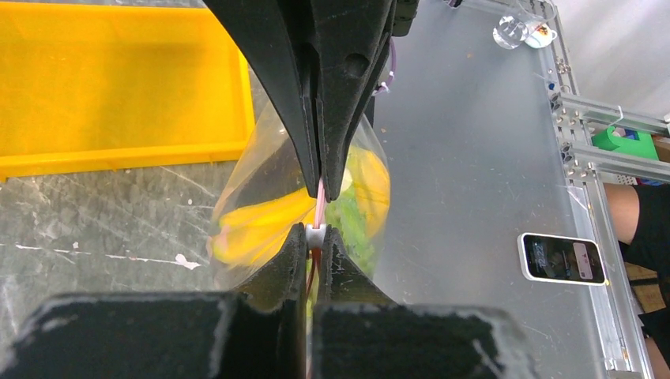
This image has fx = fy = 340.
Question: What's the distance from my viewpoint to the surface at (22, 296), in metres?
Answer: It's 0.389 m away.

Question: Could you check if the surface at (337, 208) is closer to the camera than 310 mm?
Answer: Yes.

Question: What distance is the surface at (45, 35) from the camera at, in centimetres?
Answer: That's 49.6 cm.

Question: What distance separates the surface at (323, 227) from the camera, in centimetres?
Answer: 13.8 cm, roughly.

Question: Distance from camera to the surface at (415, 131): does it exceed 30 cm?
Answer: Yes.

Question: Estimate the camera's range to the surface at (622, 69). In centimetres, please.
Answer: 130.2 cm from the camera.

